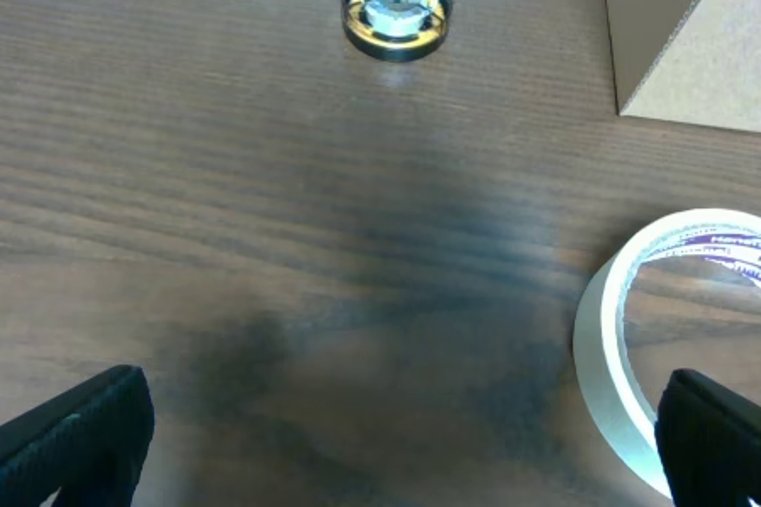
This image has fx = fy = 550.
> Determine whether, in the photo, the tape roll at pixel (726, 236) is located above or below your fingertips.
above
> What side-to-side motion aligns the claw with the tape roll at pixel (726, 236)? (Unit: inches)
4.3 to the right
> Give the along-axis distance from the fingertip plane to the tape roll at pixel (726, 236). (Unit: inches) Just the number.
3.5
